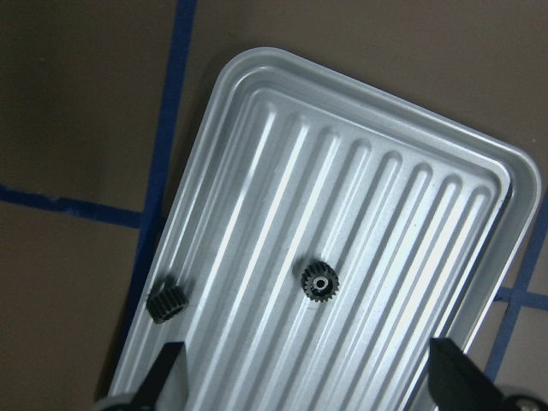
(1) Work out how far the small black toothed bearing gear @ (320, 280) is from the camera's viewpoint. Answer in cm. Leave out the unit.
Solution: 23.7
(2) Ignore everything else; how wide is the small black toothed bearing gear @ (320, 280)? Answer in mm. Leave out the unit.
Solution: 20
